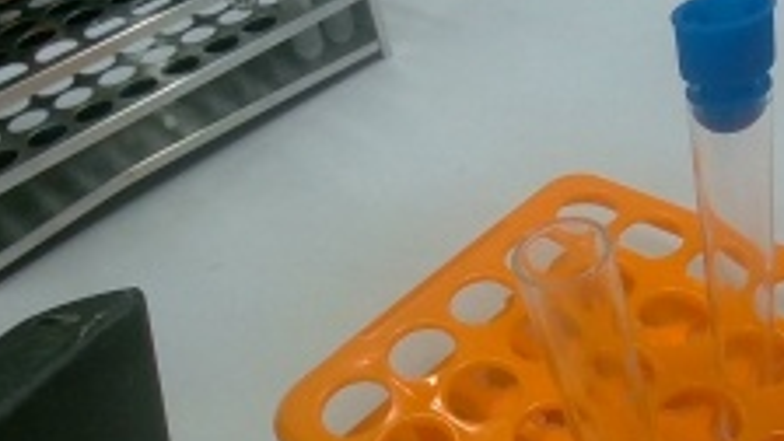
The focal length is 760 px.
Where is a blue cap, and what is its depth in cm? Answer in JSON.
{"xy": [722, 19], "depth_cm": 12.1}
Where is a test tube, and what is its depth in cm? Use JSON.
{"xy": [568, 274], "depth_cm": 11.1}
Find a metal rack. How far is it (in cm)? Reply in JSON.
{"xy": [43, 134], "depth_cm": 34.4}
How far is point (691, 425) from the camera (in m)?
0.169
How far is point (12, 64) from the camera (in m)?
0.327
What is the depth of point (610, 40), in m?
0.398
